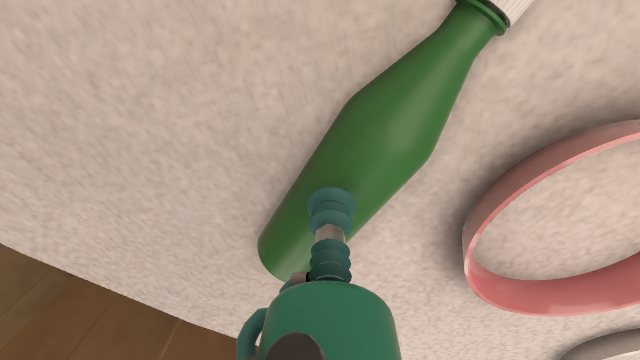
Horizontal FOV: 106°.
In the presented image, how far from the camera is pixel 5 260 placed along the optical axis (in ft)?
4.681

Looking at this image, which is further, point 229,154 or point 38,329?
point 38,329

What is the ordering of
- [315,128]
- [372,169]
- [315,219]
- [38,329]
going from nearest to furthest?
[315,219], [372,169], [315,128], [38,329]

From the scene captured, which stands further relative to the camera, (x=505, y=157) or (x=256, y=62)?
(x=505, y=157)

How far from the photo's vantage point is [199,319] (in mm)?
283

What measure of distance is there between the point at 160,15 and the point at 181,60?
0.81 inches

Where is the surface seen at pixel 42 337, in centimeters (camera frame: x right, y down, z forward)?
(-96.2, 54.6, 85.0)

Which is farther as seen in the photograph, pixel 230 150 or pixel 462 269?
pixel 462 269

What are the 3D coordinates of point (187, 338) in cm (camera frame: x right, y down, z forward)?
(-42.4, 50.7, 78.4)

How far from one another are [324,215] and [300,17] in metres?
0.096

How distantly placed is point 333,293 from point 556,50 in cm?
15.7

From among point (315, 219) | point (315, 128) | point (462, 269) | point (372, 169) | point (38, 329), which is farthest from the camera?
point (38, 329)

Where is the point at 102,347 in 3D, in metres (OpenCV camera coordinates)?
(-0.673, 0.518, 0.758)

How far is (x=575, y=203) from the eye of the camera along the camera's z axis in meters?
0.171

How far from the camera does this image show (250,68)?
133 millimetres

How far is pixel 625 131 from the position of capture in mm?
122

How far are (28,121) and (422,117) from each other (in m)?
0.240

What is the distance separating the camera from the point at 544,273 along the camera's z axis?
0.213 meters

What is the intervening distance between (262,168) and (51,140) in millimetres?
142

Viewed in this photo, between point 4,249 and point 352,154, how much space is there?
230.7cm

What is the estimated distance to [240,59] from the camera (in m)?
0.131

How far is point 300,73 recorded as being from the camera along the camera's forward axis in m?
0.133

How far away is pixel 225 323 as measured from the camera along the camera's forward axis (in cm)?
28.7
